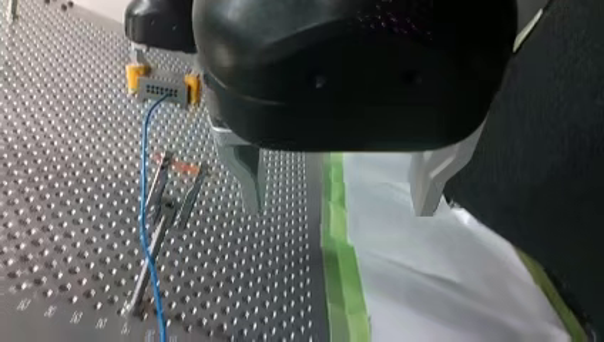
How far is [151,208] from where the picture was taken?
31.9cm

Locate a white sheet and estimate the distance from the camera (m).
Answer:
[428,284], 0.605 m

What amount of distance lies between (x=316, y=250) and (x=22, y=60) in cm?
49.1

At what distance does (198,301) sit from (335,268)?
0.613 ft

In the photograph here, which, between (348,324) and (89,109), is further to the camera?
(89,109)

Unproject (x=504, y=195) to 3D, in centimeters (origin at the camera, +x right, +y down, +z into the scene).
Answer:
(38.3, 2.2, 84.1)

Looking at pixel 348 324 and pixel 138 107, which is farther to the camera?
pixel 138 107

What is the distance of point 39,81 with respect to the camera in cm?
58.7

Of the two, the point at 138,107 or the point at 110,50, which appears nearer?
the point at 138,107

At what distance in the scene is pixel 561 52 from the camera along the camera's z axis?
2.525ft

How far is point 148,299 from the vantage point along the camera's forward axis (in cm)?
39.4

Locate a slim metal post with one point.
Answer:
(153, 241)

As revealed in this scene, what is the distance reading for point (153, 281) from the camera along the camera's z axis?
387mm

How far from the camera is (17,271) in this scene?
1.192 feet

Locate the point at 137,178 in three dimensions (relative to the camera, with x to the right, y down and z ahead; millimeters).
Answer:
(-202, -7, 517)

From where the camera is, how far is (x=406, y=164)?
36.36 inches

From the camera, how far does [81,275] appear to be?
38.6cm

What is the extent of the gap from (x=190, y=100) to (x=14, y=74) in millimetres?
339

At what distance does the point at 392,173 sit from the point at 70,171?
1.882 ft
